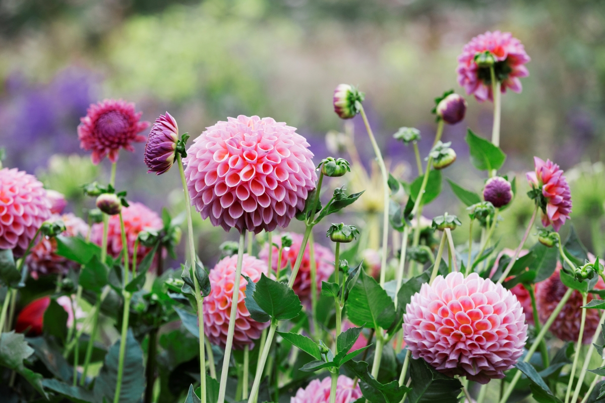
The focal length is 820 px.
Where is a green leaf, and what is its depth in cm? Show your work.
Location: (369, 304)
Opposite edges: (356, 281), (384, 328)
Size in the image = sqrt((384 - 356)^2 + (328 - 281)^2) = 55 px
Physical size: about 4.5 cm
Depth = focal length * physical size / size in the image = 820 * 4.5 / 55 = 67.1 cm
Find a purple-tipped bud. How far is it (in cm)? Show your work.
Location: (161, 144)
Opposite edges: (155, 174), (168, 113)
Size in the image = sqrt((168 - 155)^2 + (174 - 113)^2) = 62 px
Physical size: about 4.4 cm
Depth = focal length * physical size / size in the image = 820 * 4.4 / 62 = 58.2 cm
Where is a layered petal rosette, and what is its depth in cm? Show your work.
Location: (249, 174)
Opposite edges: (186, 175), (314, 172)
Size in the image = sqrt((314 - 186)^2 + (175 - 172)^2) = 128 px
Physical size: about 9.4 cm
Depth = focal length * physical size / size in the image = 820 * 9.4 / 128 = 60.2 cm
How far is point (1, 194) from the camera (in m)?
0.747
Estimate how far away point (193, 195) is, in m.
0.612
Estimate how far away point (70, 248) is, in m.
0.797
